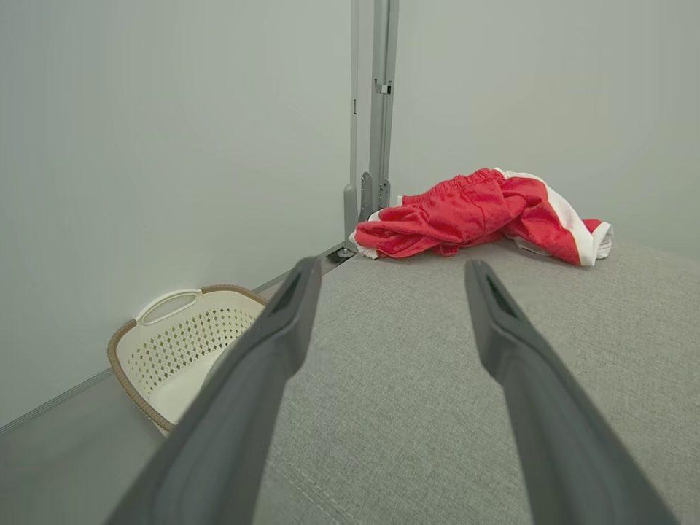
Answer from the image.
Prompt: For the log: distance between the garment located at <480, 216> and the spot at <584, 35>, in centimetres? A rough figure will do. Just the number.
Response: 53

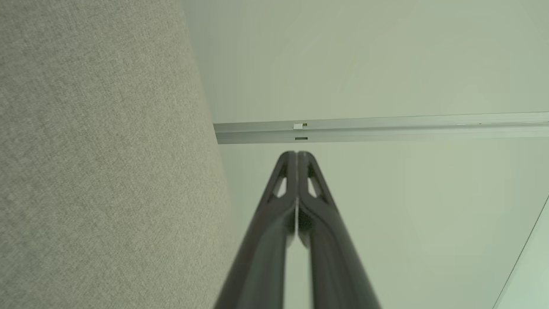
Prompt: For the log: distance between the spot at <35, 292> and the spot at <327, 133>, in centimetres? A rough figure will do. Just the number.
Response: 68

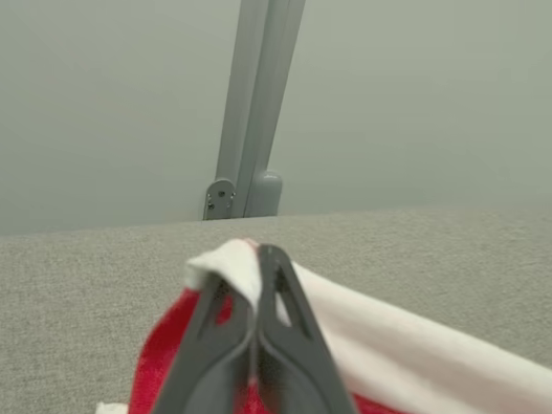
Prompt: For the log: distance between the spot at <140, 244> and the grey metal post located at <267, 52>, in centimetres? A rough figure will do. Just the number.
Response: 34

